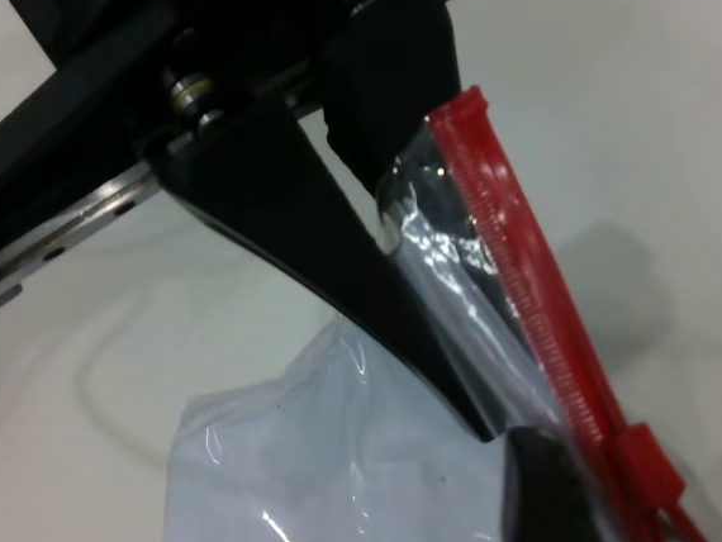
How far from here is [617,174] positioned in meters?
0.29

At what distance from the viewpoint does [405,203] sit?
129 mm

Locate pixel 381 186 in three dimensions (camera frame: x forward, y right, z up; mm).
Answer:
(134, 4, 15)

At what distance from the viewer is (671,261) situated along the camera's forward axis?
0.26 meters

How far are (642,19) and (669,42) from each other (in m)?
0.02

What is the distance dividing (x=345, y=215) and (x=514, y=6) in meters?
0.27

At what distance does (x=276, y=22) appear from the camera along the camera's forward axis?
0.14m

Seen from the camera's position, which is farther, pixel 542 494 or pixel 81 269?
pixel 81 269

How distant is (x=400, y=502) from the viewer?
0.24 m

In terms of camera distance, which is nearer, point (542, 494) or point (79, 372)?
point (542, 494)

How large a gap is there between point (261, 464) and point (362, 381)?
4.5 cm

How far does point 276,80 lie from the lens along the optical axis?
14.7 centimetres

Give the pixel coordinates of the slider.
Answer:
(650, 460)

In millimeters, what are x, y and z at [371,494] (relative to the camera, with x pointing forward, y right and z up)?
(248, 3, -72)

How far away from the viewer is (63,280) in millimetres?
360

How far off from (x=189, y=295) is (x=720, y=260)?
0.671 ft

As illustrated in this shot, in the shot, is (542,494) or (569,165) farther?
(569,165)

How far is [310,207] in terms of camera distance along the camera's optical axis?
13.1 cm
